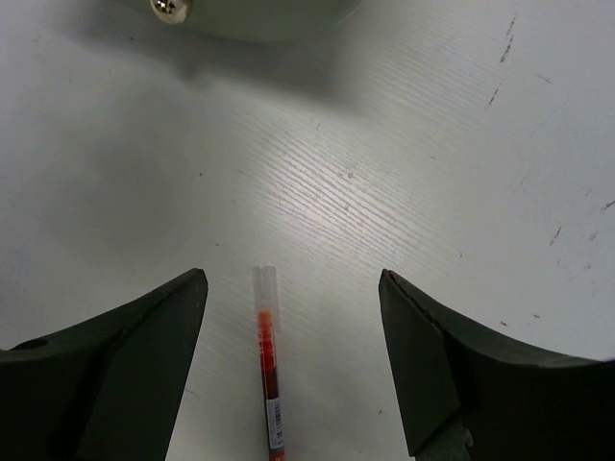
Q1. Give the 3D distance separating pixel (381, 83) and pixel (309, 234).
Options: 63 millimeters | 118 millimeters
A1. 118 millimeters

Q2. Give the 3D distance separating pixel (478, 27) and pixel (233, 292).
Options: 157 millimeters | 254 millimeters | 96 millimeters
A2. 254 millimeters

Q3. Give the 3D distance separating pixel (214, 206) and pixel (221, 226). [mm] A rough figure will do.
A3. 15 millimeters

Q4. Depth estimate for pixel (221, 226), please.
Options: 402 millimeters | 636 millimeters | 254 millimeters
A4. 254 millimeters

Q5. How far does the camera sit from pixel (233, 292)?
Options: 249 millimeters | 119 millimeters
A5. 249 millimeters

